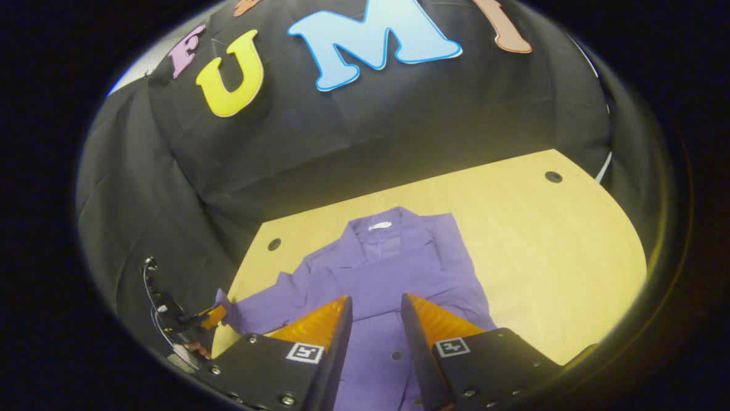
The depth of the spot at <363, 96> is 41 cm.
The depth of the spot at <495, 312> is 21 cm.
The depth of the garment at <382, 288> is 32 cm.
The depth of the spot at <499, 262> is 28 cm.
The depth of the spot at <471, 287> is 26 cm.
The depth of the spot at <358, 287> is 34 cm.
